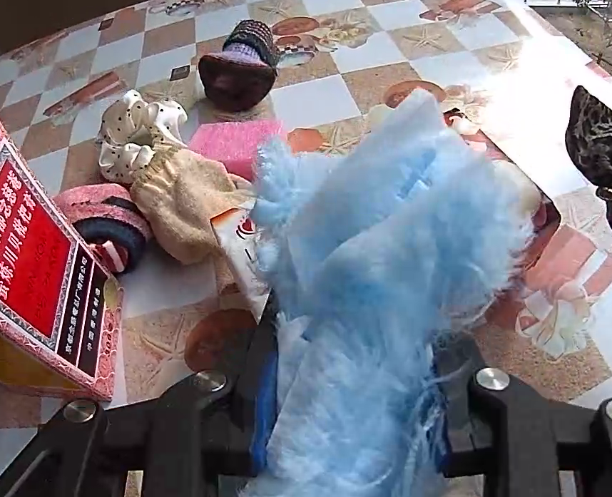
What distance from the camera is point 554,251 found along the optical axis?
24.7 centimetres

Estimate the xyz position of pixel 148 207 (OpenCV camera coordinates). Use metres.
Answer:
(-0.095, -0.023, 0.251)

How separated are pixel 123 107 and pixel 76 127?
12.1cm

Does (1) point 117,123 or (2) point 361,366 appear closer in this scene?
(2) point 361,366

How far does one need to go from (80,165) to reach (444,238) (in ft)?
1.150

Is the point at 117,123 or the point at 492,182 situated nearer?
the point at 492,182

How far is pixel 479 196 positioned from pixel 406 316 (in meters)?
0.031

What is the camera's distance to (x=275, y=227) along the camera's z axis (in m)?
0.107

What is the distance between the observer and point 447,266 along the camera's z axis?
0.090 m

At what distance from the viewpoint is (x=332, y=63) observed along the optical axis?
1.258ft

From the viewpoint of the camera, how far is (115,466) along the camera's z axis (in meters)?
0.071

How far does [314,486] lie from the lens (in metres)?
0.074

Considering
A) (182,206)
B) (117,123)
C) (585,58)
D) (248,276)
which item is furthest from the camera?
(585,58)

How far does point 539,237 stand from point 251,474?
183 millimetres

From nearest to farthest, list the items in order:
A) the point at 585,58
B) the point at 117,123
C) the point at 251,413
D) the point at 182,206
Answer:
the point at 251,413
the point at 182,206
the point at 117,123
the point at 585,58

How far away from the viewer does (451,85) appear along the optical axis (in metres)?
0.347

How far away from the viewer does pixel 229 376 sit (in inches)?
3.37

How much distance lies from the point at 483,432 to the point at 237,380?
0.048 meters

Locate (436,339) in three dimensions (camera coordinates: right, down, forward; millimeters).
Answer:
(28, 20, 91)

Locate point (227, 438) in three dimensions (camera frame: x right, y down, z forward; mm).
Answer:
(-15, 35, 74)

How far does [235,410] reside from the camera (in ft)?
0.260

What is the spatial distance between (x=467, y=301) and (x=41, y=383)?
227mm

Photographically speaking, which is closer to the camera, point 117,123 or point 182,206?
point 182,206
